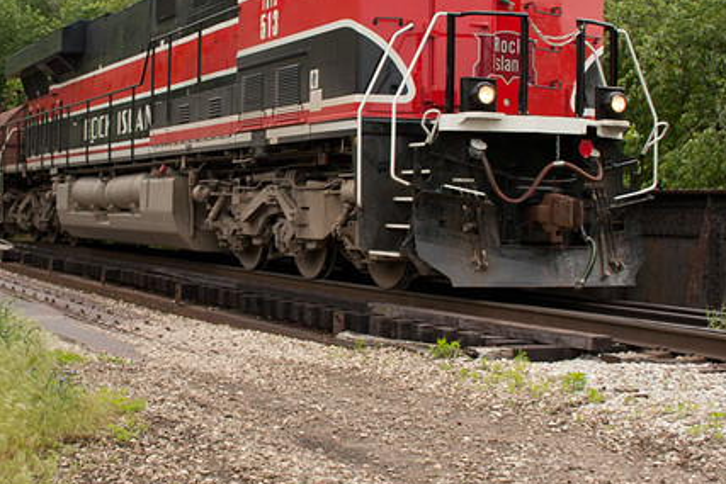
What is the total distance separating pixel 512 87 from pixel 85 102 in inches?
379

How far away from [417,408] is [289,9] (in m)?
5.35

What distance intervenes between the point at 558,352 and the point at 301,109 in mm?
3706

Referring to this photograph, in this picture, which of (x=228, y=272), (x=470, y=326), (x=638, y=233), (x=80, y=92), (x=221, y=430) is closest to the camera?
(x=221, y=430)

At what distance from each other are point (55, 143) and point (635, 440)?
48.3ft

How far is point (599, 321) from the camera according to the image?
27.9ft

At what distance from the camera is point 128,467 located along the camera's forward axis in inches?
181

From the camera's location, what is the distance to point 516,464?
4842 millimetres

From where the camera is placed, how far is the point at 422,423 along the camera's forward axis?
5578mm

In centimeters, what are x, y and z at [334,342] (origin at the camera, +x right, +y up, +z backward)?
(-24, -79, -816)

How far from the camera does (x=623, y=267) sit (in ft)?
31.2

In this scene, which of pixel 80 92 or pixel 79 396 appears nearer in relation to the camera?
pixel 79 396

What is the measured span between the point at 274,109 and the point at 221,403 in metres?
4.89

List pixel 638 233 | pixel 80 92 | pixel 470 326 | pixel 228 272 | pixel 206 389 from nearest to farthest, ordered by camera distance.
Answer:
1. pixel 206 389
2. pixel 470 326
3. pixel 638 233
4. pixel 228 272
5. pixel 80 92

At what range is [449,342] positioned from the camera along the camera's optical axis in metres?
7.55

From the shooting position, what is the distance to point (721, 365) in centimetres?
710

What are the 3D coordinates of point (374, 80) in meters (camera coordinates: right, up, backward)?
(0.10, 1.36, -8.54)

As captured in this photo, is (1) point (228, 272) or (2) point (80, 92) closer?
(1) point (228, 272)

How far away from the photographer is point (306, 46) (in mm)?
9711

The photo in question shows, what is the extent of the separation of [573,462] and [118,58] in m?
12.1

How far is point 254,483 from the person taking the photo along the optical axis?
4.36m

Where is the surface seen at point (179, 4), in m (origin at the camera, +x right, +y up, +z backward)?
(-2.40, 3.11, -12.96)

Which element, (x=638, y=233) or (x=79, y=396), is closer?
(x=79, y=396)
